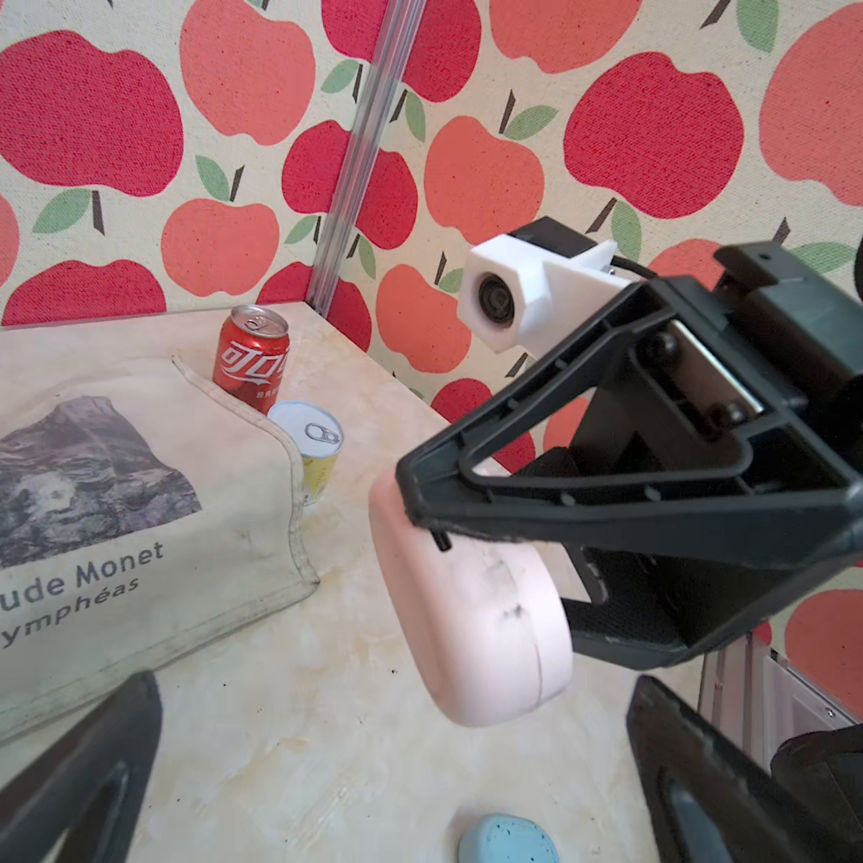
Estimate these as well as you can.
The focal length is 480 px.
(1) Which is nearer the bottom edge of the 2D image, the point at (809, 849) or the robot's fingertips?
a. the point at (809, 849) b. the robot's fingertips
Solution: a. the point at (809, 849)
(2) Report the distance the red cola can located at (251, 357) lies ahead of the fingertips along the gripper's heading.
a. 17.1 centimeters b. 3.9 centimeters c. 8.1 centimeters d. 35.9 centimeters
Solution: d. 35.9 centimeters
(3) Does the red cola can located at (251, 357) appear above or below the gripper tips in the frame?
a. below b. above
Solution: b. above
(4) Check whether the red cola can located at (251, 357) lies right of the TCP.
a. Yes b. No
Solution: b. No
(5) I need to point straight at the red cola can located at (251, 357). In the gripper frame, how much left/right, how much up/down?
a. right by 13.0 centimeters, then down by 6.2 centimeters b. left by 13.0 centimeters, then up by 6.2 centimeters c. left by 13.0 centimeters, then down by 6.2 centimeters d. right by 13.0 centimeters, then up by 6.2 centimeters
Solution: c. left by 13.0 centimeters, then down by 6.2 centimeters
